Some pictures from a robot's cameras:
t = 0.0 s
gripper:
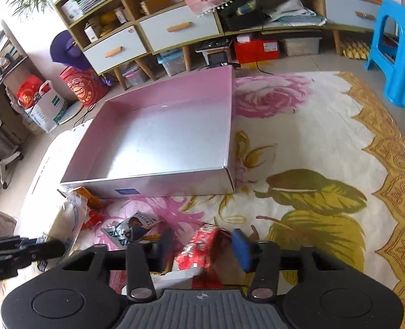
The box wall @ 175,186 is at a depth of 21.2 centimetres.
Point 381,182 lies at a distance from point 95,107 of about 150.4 centimetres.
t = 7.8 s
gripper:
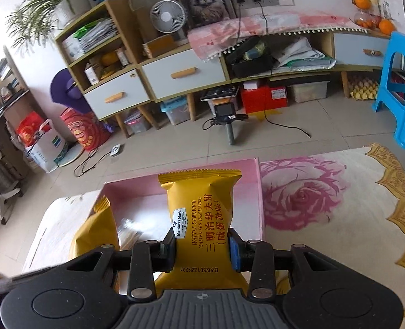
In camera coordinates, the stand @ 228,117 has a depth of 84.2 centimetres.
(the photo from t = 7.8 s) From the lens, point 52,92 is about 94.8 centimetres away.
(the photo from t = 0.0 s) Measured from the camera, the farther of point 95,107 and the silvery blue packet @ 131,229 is point 95,107.
